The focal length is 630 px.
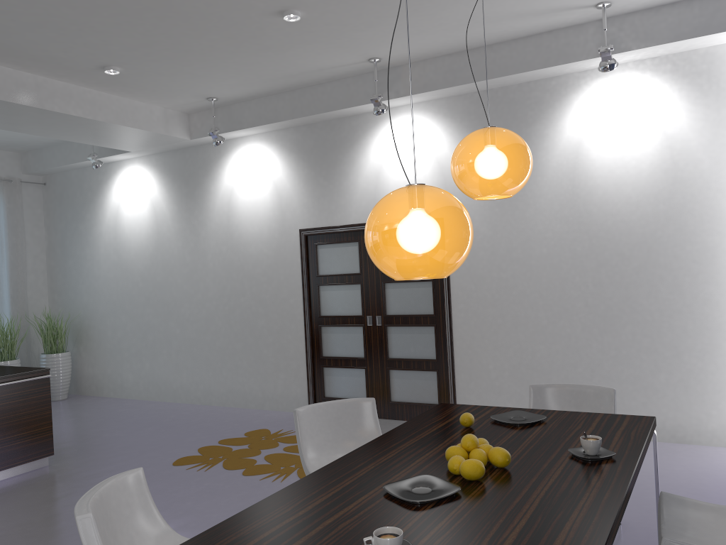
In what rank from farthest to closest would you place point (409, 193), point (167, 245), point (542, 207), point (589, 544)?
point (167, 245), point (542, 207), point (409, 193), point (589, 544)

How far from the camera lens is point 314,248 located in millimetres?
6951

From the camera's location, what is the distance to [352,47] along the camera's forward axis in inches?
215

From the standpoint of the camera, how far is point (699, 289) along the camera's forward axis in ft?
16.7

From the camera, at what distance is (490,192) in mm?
2692

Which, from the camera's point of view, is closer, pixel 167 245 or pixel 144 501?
pixel 144 501

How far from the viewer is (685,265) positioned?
16.8 ft

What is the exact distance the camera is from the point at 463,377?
20.1 ft

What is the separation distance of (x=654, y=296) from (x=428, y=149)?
97.7 inches

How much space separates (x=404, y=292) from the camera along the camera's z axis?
6440mm

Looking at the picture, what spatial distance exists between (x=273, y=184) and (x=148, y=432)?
2992 mm

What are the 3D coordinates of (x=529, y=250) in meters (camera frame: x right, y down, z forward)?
(1.53, -0.20, 5.76)

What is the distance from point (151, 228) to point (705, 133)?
636cm

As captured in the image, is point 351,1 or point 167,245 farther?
point 167,245

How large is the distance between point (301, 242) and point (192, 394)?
2539 millimetres

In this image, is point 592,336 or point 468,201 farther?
point 468,201

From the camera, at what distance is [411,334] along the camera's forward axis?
6.41 metres

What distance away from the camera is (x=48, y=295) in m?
9.28

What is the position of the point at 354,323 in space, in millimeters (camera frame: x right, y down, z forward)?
(-87, 542, 6724)

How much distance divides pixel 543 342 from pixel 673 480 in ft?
5.44

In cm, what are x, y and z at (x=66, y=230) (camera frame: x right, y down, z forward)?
(-426, -61, 903)

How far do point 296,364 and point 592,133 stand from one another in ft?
12.8

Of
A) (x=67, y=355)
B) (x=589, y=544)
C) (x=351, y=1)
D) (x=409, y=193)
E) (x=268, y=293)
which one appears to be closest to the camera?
(x=589, y=544)
